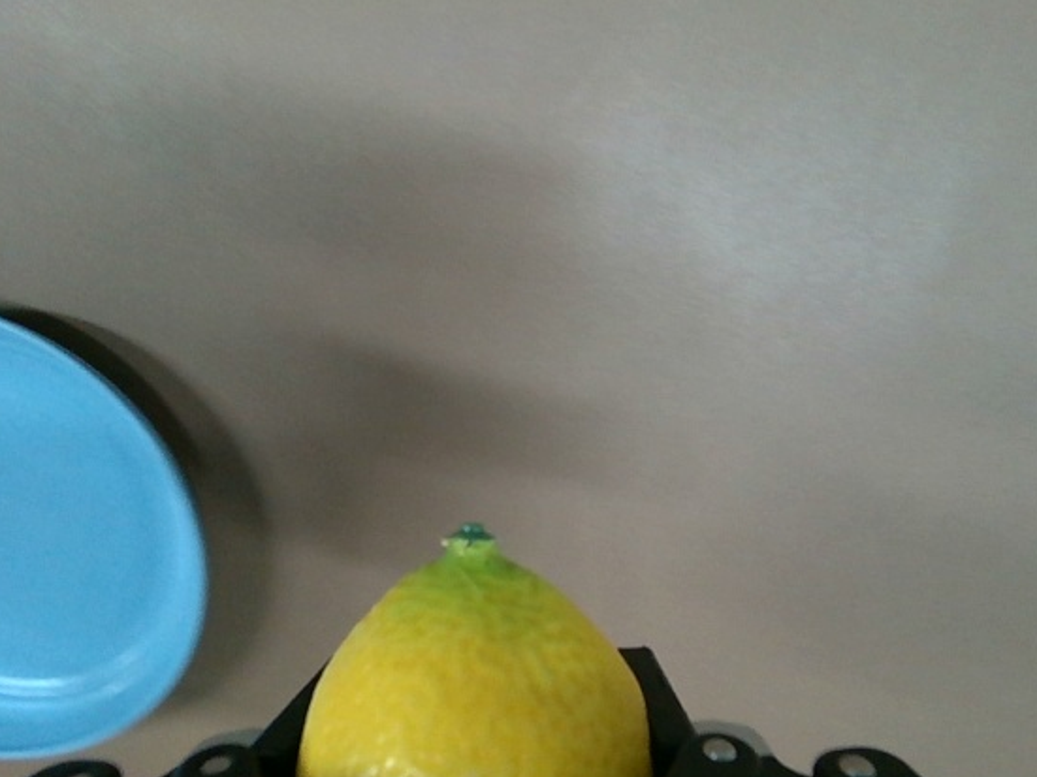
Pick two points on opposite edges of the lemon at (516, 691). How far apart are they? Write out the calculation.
Real size ≈ 5.0 cm
Opposite edges: (315, 691), (638, 691)
Apparent size = 638 - 315 = 323 px
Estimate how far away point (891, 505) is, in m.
0.290
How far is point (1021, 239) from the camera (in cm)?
26.0
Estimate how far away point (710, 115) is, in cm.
25.3
